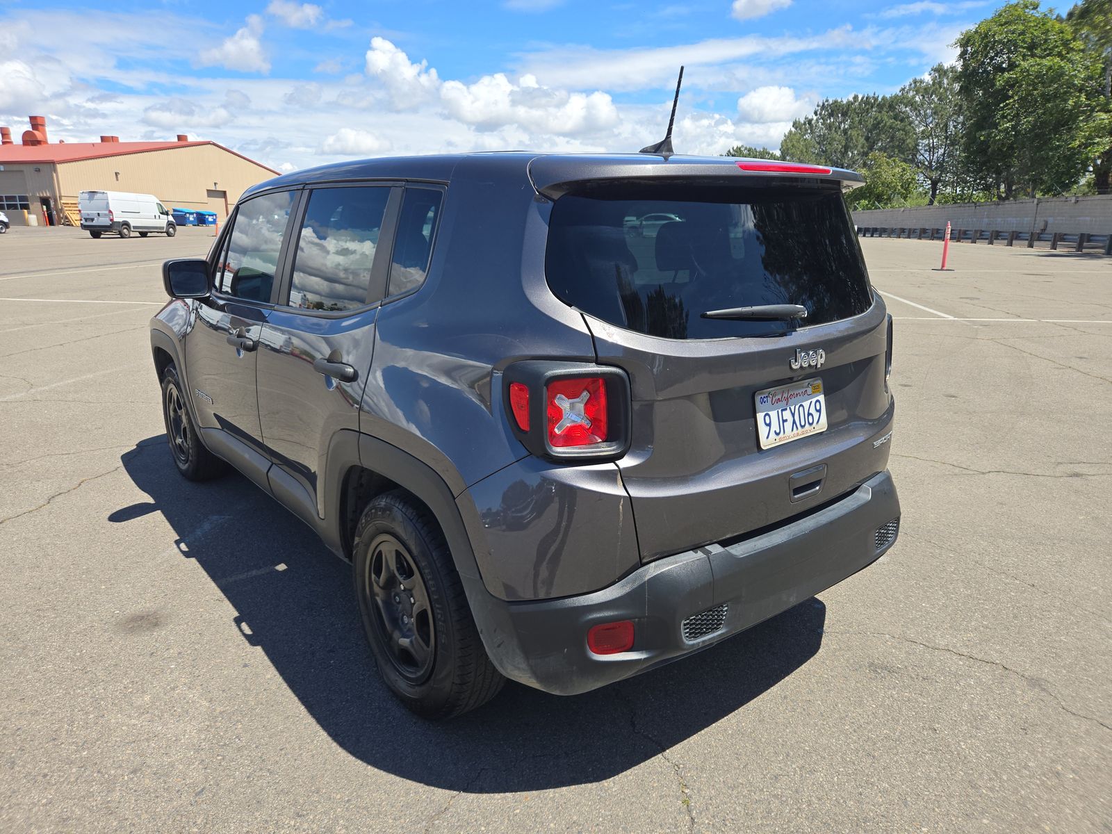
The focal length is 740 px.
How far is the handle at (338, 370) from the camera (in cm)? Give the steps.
Edge pixels: (313, 362), (358, 377)
Physical span: about 13.4 cm
Span in pixels = sqrt((358 - 313)^2 + (377 - 362)^2) = 47 px
Depth = focal length * physical span / span in pixels = 740 * 13.4 / 47 = 211.0 cm
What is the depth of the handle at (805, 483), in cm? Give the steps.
Edge pixels: (789, 487), (826, 474)
Physical span: about 10.4 cm
Span in pixels = sqrt((826 - 789)^2 + (487 - 474)^2) = 39 px
Depth = focal length * physical span / span in pixels = 740 * 10.4 / 39 = 197.3 cm
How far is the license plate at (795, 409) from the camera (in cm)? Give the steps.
Edge pixels: (756, 421), (825, 406)
Physical span: about 19.1 cm
Span in pixels = sqrt((825 - 756)^2 + (421 - 406)^2) = 71 px
Depth = focal length * physical span / span in pixels = 740 * 19.1 / 71 = 199.1 cm
